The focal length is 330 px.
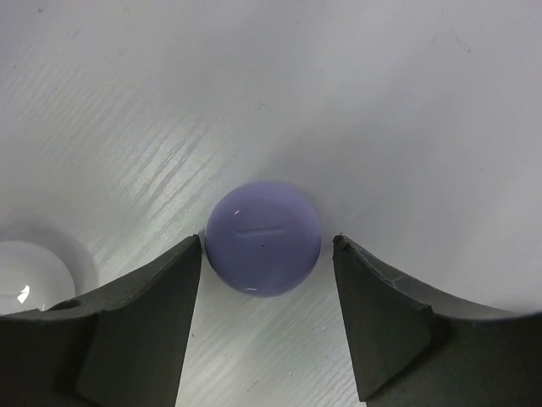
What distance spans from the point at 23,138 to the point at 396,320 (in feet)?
0.546

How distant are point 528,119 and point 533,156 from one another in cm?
1.7

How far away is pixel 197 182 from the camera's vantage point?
150mm

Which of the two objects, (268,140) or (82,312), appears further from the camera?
(268,140)

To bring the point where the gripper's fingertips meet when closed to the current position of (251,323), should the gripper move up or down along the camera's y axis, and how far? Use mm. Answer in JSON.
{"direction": "down", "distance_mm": 40}

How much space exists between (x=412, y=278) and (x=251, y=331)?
0.089 metres

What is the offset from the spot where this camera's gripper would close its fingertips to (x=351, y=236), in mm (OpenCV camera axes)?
(39, -2, 4)

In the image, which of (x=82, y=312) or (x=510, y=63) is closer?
(x=82, y=312)

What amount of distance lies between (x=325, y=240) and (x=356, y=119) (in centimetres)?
5.7

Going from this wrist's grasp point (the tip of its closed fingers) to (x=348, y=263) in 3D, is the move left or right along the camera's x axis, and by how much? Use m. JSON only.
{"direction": "right", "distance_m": 0.031}

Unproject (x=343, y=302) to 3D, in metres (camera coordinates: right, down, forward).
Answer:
(0.029, 0.039, 0.133)

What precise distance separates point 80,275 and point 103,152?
5.8 cm

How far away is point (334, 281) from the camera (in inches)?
6.12

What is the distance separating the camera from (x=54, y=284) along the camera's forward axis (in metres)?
0.142

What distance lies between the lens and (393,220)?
15.3 centimetres

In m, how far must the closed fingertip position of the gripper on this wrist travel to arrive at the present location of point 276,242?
0.018

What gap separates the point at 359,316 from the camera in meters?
0.109

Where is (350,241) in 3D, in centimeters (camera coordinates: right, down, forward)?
(3.3, 1.5, 13.6)

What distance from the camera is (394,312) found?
80 millimetres

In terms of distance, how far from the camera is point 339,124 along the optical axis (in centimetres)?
14.8

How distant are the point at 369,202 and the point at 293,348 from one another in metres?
0.078

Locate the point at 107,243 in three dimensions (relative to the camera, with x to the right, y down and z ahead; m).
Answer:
(-0.075, 0.018, 0.152)

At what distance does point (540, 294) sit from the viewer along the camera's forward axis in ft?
0.518

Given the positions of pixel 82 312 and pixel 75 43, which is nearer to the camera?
pixel 82 312

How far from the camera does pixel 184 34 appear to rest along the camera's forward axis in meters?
0.143
